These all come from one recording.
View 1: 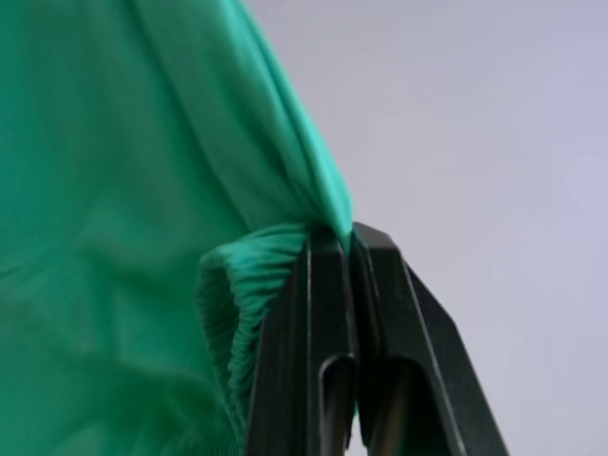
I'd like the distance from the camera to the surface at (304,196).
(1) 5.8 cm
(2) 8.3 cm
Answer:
2
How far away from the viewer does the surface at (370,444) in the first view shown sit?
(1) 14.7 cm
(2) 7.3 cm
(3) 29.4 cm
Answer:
2
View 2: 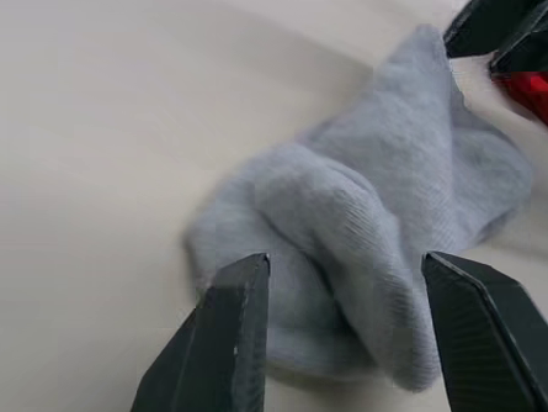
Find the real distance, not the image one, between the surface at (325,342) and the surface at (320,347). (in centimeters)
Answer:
0.2 cm
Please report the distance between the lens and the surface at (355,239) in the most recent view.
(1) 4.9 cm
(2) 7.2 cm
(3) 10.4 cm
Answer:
3
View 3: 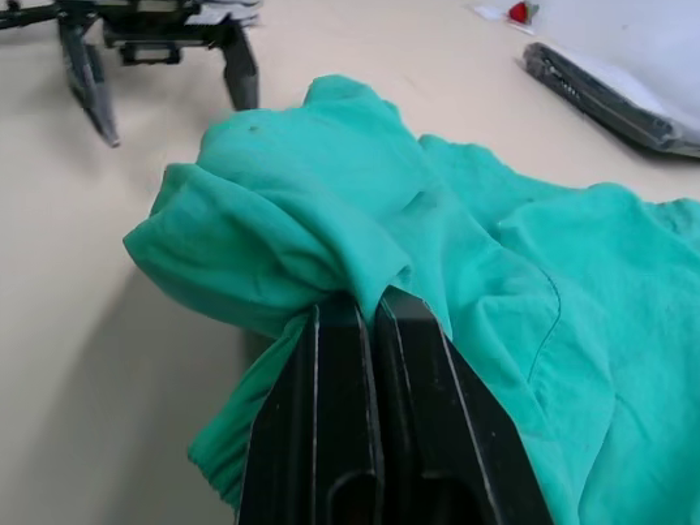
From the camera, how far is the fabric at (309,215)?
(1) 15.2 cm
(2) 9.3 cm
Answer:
2
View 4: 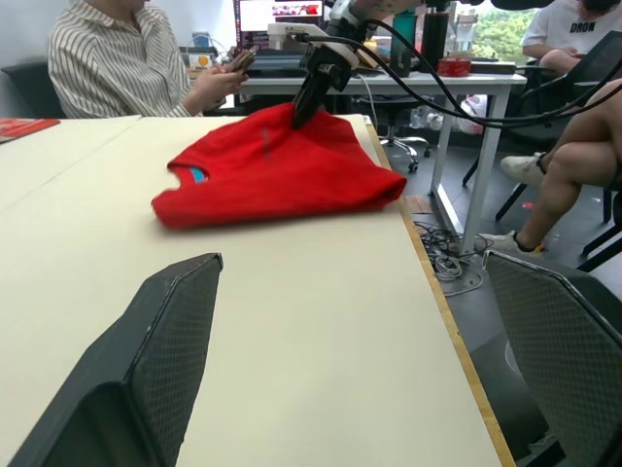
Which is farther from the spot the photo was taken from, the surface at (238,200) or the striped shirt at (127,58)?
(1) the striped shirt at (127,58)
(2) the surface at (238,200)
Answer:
1
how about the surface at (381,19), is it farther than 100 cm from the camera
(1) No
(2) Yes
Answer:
1
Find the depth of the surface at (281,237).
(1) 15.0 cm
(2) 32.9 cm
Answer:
2
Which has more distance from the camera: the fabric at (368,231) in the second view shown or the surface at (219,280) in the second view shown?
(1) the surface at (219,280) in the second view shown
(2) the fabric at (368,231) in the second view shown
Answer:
2
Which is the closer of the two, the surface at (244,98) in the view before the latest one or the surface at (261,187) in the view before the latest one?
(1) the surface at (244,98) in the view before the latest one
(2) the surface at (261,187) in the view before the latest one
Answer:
2
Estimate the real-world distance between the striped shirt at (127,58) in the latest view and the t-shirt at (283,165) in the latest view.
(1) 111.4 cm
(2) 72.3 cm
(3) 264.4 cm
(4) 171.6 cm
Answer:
2
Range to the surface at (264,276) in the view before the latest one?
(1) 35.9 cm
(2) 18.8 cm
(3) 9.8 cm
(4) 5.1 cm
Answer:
3
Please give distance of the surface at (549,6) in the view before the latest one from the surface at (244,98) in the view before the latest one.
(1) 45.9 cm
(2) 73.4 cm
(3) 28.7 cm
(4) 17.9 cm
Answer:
2
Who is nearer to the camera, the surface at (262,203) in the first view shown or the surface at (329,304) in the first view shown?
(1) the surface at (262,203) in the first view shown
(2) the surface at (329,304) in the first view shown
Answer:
2
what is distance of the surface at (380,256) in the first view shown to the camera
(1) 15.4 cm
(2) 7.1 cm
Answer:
2
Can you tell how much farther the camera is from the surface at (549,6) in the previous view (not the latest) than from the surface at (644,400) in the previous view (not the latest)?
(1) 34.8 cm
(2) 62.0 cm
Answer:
2
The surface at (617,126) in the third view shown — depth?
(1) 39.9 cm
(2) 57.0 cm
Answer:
2
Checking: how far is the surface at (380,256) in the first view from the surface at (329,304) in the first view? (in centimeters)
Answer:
1.5 cm
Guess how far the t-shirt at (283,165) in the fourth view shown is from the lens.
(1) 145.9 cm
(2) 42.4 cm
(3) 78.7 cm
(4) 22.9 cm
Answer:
2
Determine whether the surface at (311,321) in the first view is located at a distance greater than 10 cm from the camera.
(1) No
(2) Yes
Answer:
1
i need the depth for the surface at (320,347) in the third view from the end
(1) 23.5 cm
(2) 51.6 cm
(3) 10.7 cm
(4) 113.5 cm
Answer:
3
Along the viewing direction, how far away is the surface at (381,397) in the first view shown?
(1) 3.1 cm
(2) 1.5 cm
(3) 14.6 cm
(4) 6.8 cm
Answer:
4
